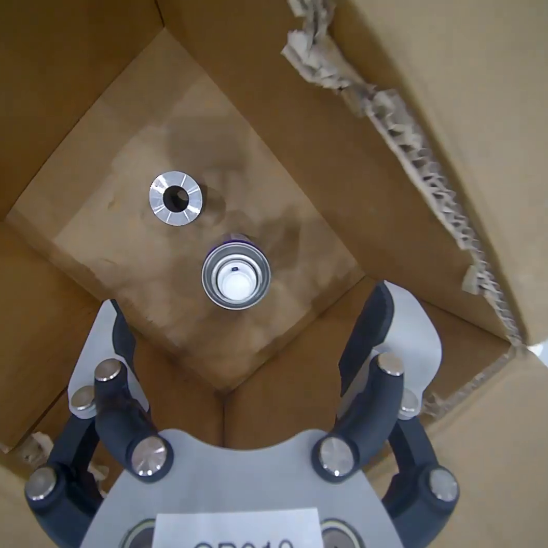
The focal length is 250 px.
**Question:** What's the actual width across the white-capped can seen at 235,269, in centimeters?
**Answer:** About 4.1 centimeters

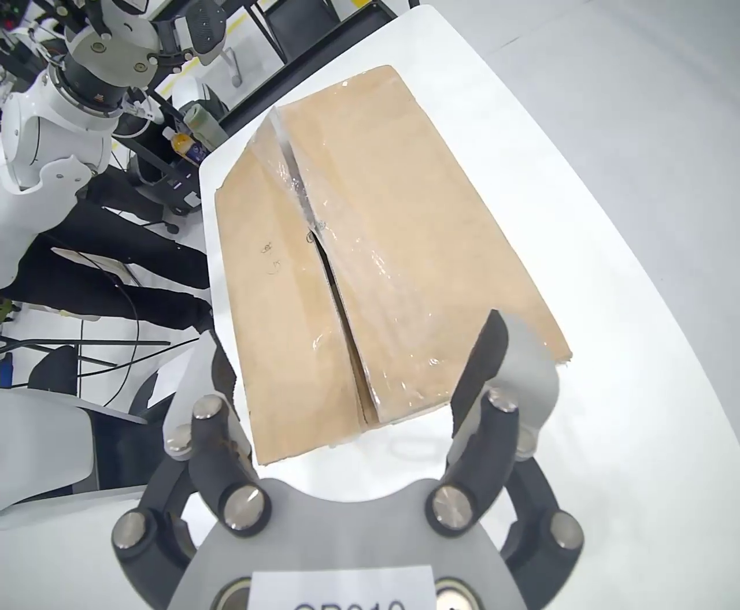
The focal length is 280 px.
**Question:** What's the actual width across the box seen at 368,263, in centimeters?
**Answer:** About 23.6 centimeters

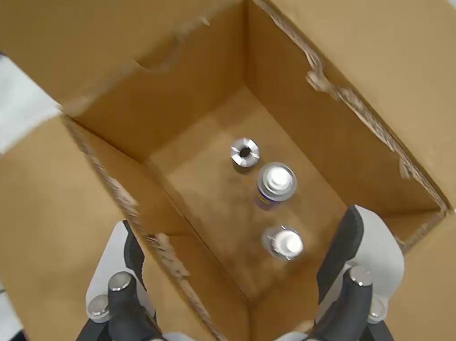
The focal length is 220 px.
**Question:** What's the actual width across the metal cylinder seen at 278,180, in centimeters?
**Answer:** About 4.4 centimeters

